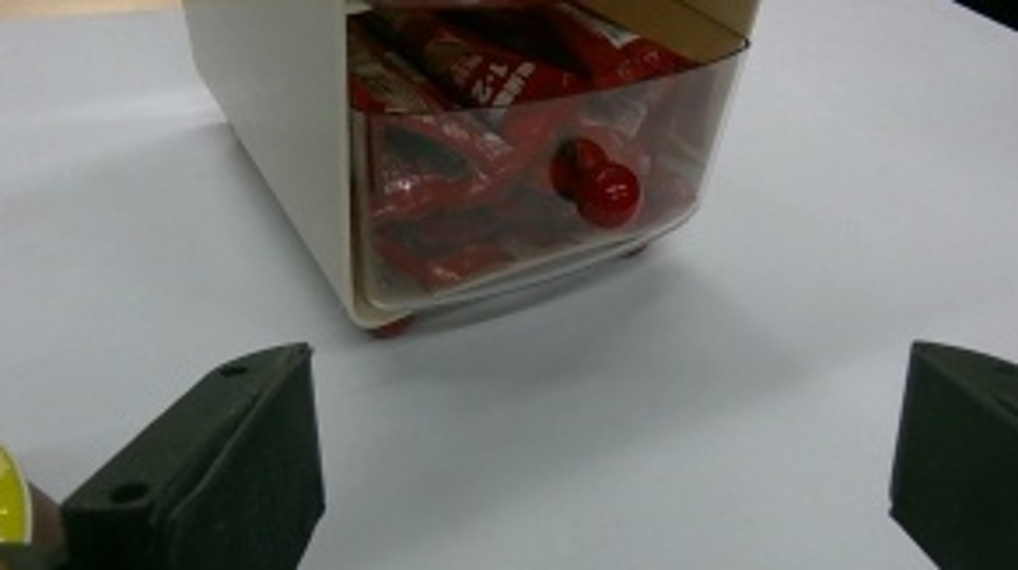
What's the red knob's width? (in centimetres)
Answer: Approx. 1.4 cm.
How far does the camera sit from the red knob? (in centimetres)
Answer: Approx. 19.4 cm.
